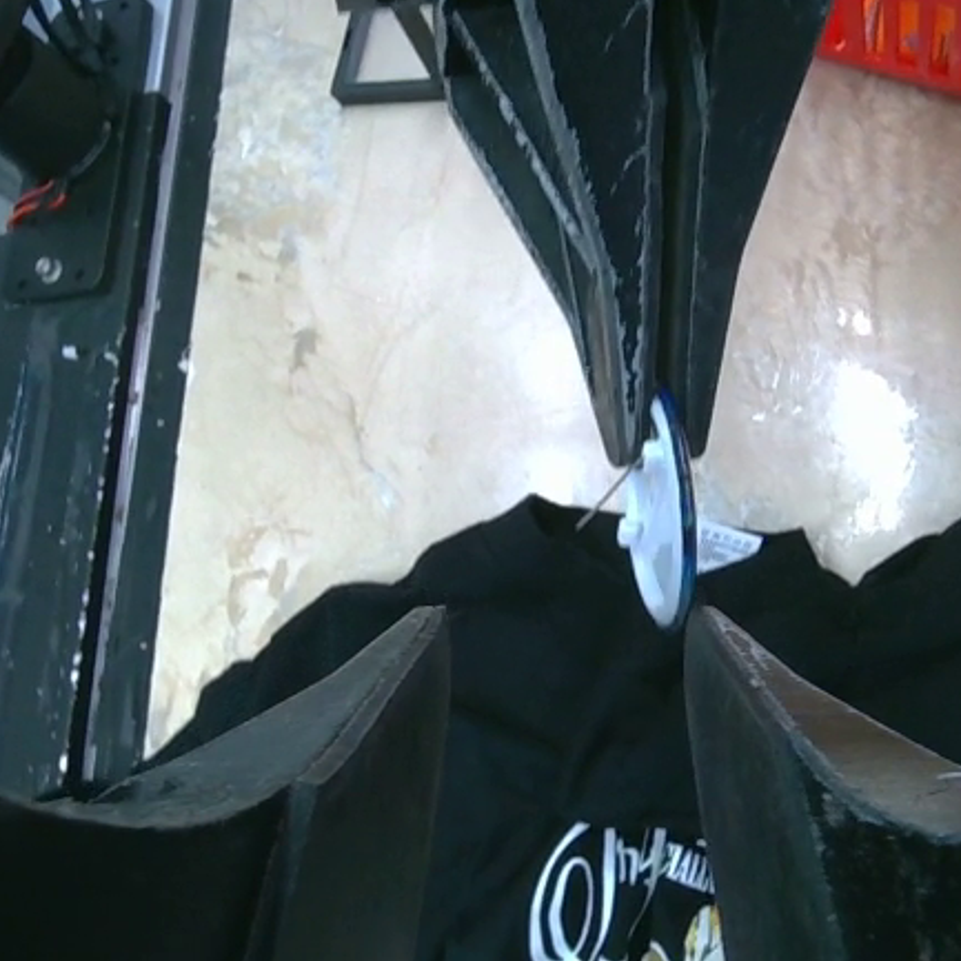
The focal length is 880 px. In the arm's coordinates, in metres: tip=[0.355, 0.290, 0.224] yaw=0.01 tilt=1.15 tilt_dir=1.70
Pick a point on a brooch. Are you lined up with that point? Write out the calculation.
Brooch: pixel (666, 520)
Spot straight below the gripper: (701, 700)
Error right in the picture ≈ 0.018 m (measured parallel to the ground, though from here the point appears left of the landing spot)
Error up in the picture ≈ 0.016 m
Picture right, in the arm's axes = (cos(yaw), sin(yaw)) = (cos(0.01), sin(0.01)) = (1.000, 0.010)
Picture up, in the arm's axes = (-sin(yaw), cos(yaw)) = (-0.010, 1.000)
Move = error right × picture right + error up × picture up = 0.018 × (1.000, 0.010) + 0.016 × (-0.010, 1.000) = (0.018, 0.016) m
Target = tip + move = (0.355, 0.290) + (0.018, 0.016) = (0.373, 0.306) m
Distance to move = √(0.018² + 0.016²) = 0.024 m
Lined up (within 0.02 m)? 0.024 ≥ 0.02, so no
